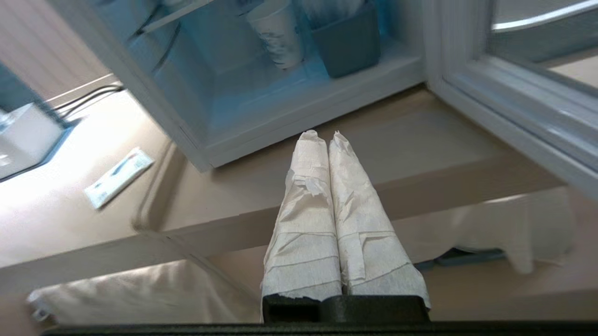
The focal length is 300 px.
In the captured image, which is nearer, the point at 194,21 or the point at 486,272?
the point at 194,21

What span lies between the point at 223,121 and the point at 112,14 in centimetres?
18.0

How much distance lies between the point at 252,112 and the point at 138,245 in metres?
0.266

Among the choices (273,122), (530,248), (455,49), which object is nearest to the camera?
(455,49)

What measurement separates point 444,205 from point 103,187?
0.560 meters

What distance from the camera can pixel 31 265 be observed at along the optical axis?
50.1cm

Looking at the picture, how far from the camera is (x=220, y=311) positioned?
0.792 m

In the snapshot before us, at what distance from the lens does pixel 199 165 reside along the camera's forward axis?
44.3 centimetres

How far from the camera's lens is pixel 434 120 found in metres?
0.378

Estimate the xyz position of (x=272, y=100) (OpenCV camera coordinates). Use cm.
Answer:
(-4.1, -10.2, 44.0)

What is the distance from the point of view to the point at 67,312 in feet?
3.105

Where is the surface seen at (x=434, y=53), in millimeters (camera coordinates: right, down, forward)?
(149, -130, 336)

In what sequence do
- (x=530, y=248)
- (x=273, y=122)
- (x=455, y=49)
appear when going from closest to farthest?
(x=455, y=49) → (x=273, y=122) → (x=530, y=248)

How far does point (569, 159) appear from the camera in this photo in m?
0.236

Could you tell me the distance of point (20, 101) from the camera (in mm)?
770

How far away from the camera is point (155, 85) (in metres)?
0.358

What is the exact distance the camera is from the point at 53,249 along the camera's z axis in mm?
486

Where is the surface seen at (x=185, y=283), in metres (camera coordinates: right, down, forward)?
(-0.297, 0.291, 0.787)

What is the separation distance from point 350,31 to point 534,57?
9.17 inches

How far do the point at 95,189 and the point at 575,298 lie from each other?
38.79 inches

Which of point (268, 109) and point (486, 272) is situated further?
point (486, 272)

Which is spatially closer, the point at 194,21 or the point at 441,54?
the point at 441,54

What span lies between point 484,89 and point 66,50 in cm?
113.8
